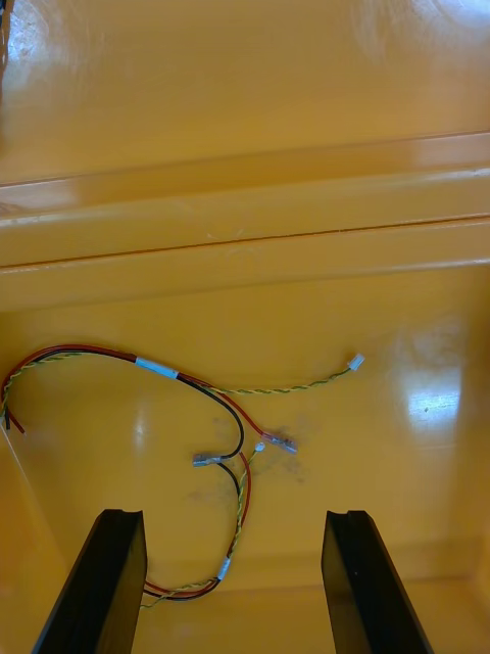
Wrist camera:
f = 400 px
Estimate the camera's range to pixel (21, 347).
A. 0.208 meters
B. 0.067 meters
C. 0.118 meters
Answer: A
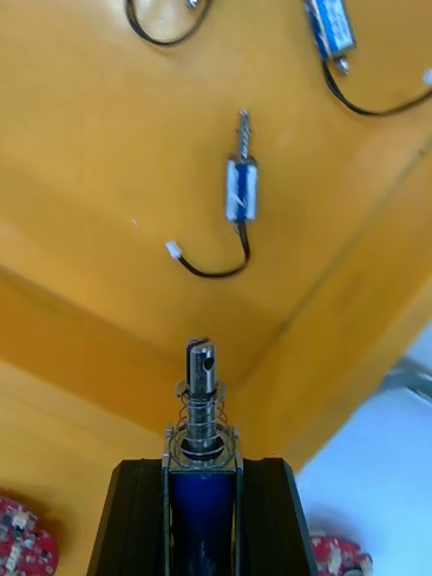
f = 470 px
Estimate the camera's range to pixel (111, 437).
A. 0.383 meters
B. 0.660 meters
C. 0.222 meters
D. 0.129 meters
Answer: C
